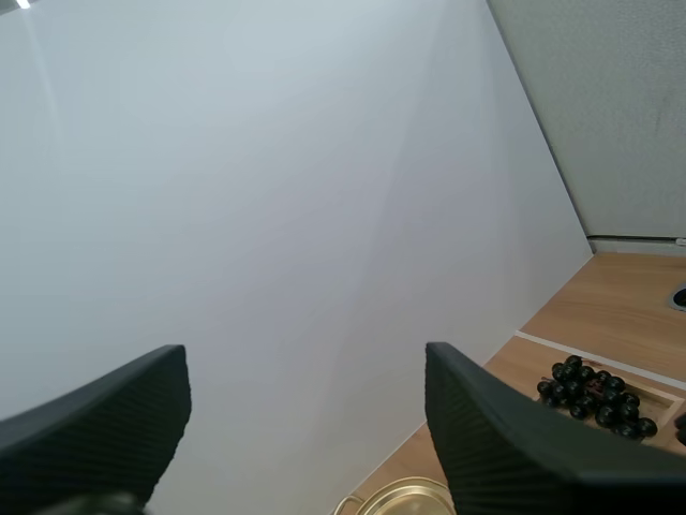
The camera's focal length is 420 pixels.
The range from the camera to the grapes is 21.5 in.
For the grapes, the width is 2.6 in.
